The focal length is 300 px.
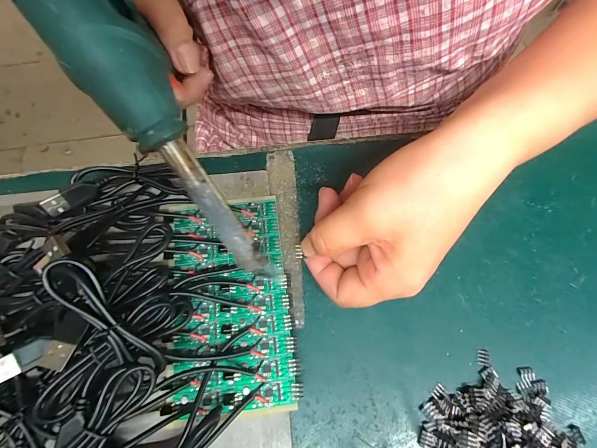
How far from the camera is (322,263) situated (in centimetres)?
19.7

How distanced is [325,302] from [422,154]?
0.119 m

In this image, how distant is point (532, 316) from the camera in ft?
0.688

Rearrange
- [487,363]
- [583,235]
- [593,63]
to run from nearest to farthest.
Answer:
[593,63] → [487,363] → [583,235]

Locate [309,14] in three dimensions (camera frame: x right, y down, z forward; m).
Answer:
(0.007, -0.126, 0.180)

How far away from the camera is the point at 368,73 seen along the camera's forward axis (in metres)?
0.212

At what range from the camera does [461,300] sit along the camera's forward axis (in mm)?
212

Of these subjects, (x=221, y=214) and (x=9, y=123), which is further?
(x=9, y=123)

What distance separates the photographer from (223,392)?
18.5 centimetres

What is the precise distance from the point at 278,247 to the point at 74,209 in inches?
5.57

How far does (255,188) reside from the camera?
230 millimetres

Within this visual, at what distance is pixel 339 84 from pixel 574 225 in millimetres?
210

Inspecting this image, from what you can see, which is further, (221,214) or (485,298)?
(485,298)

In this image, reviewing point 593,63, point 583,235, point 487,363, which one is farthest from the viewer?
point 583,235

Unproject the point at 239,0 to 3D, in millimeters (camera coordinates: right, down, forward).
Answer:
(-34, -128, 170)

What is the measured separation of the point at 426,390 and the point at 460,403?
0.020 meters

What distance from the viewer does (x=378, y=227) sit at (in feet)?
0.501

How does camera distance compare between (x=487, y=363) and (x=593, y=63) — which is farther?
(x=487, y=363)

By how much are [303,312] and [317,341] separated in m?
0.022

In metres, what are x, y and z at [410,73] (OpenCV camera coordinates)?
(0.077, -0.104, 0.206)

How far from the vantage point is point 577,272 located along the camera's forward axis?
8.58 inches

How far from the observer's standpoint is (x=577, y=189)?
9.36 inches

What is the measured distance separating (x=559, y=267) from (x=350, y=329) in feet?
0.535
